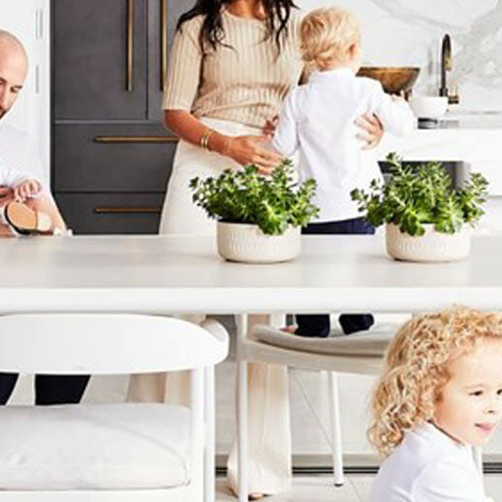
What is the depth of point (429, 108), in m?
5.72
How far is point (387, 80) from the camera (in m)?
6.23
